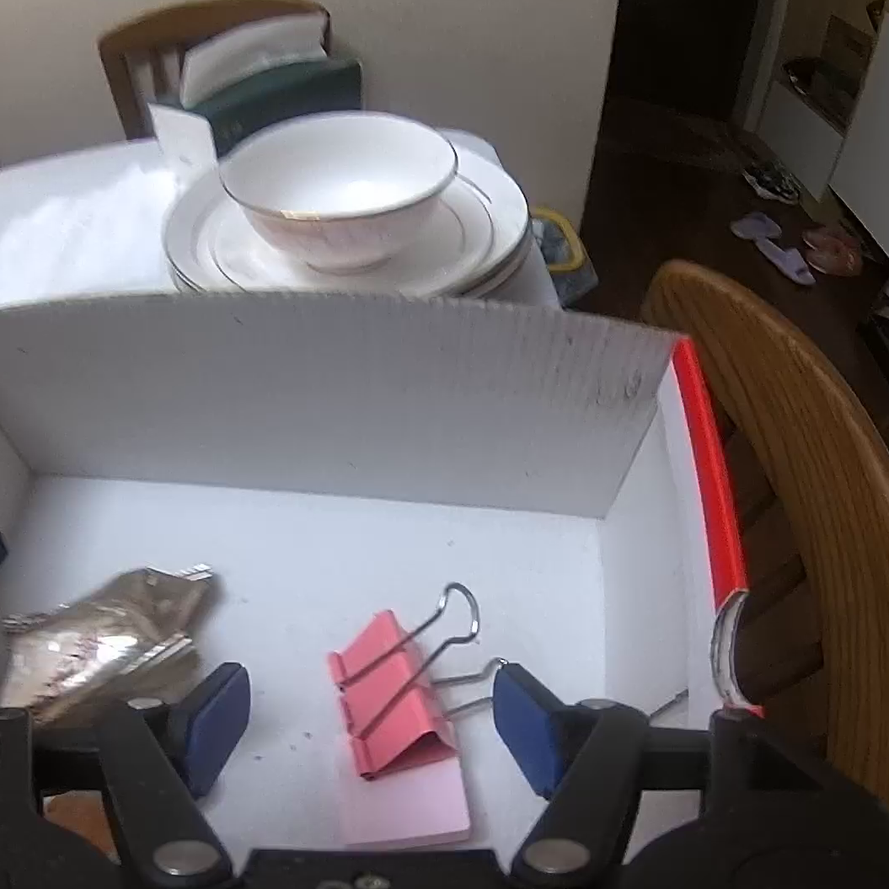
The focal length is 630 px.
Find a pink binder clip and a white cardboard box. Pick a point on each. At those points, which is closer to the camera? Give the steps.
Pink binder clip: pixel (398, 725), depth ≈ 19.2 cm
White cardboard box: pixel (347, 454), depth ≈ 24.6 cm
Comparison: 19.2 < 24.6
Answer: pink binder clip
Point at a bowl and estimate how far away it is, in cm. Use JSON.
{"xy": [338, 192], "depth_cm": 30.2}
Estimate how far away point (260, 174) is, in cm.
28.6
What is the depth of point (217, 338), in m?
0.200
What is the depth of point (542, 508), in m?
0.259
